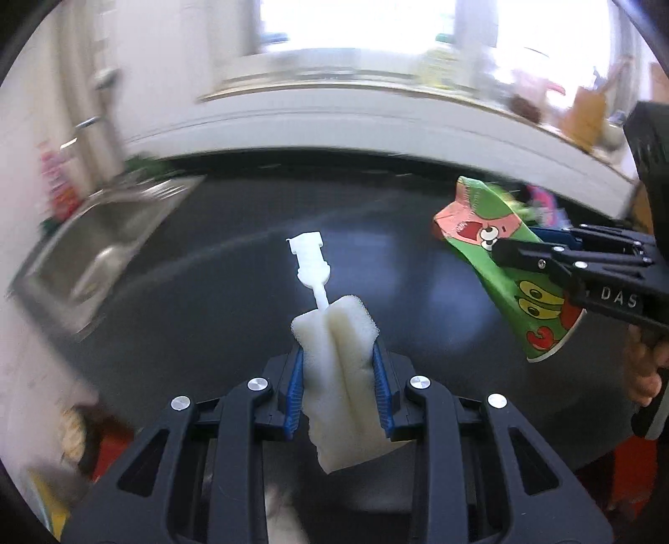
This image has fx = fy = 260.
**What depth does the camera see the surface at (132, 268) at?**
roughly 31.1 centimetres

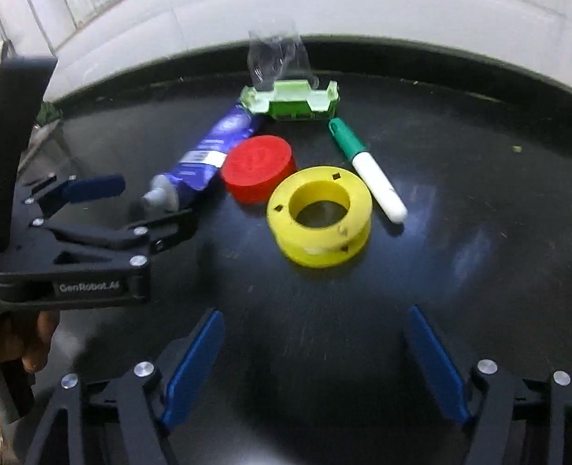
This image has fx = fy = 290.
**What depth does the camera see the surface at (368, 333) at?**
roughly 12.1 centimetres

